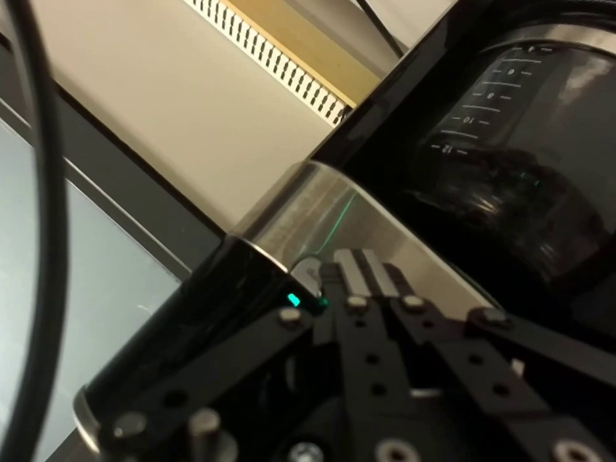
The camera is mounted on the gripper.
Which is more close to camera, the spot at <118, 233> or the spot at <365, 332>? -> The spot at <365, 332>.
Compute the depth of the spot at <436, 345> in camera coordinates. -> 106 mm.
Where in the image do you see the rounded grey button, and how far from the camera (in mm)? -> <307, 273>, 174 mm
